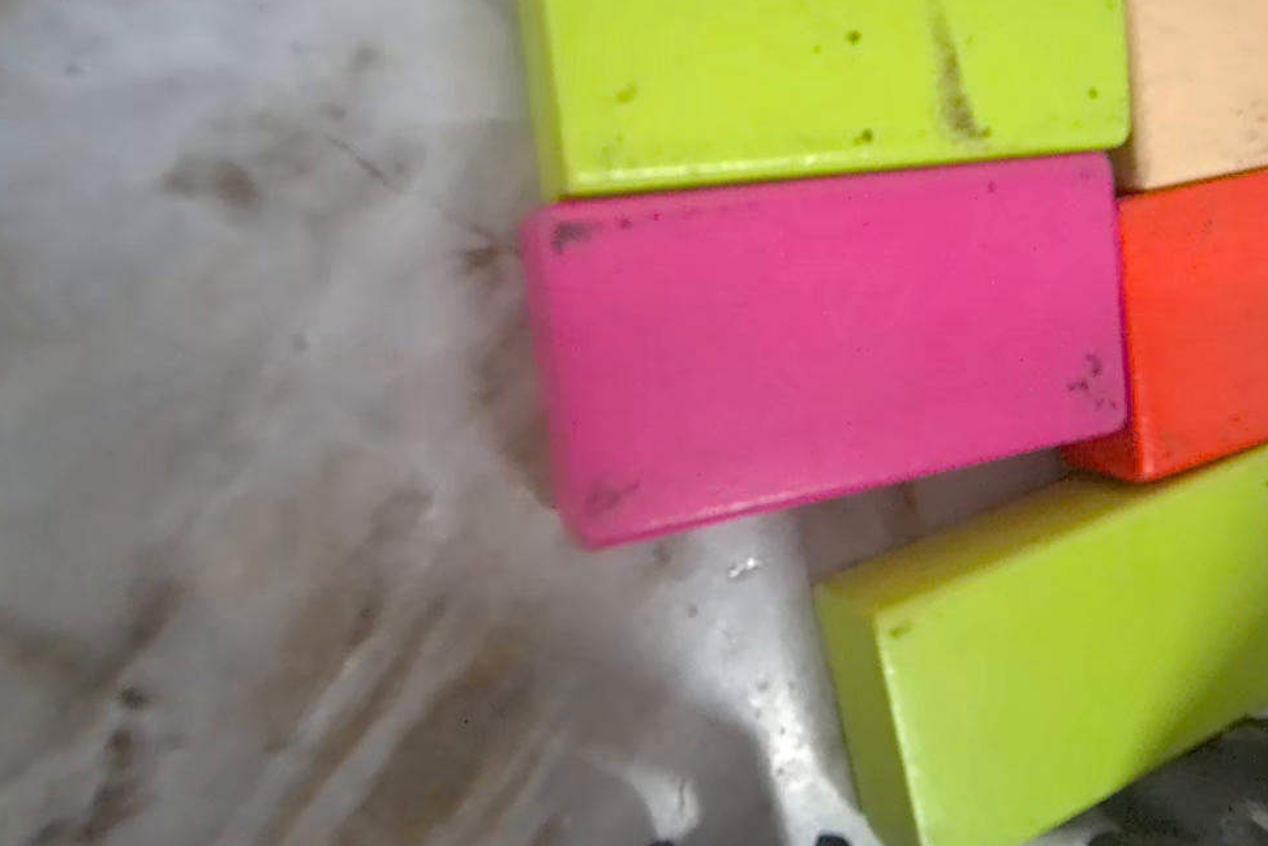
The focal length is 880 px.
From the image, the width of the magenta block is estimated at 2.8 centimeters.
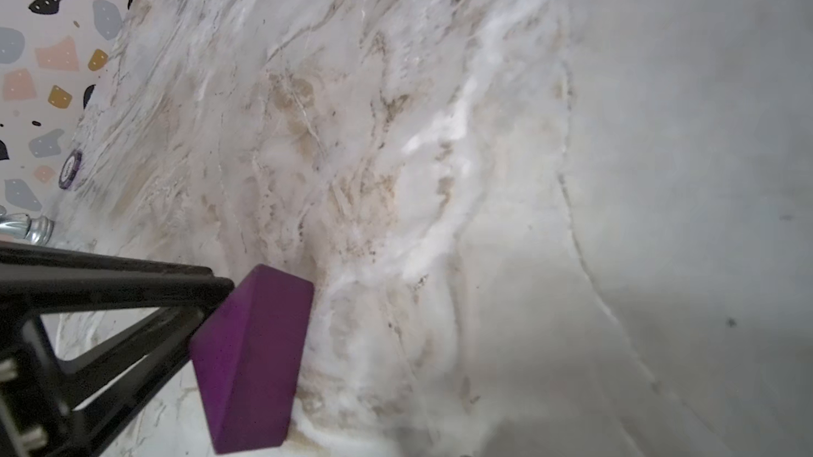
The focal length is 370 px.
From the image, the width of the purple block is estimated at 4.1 centimeters.
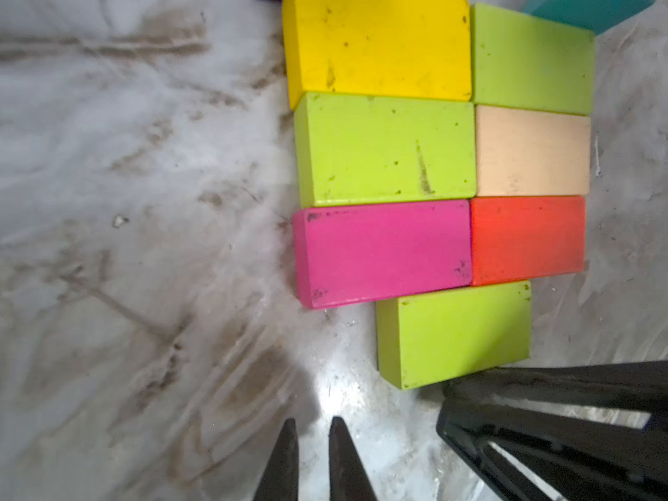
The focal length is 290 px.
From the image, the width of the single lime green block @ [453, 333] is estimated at 3.0 centimeters.
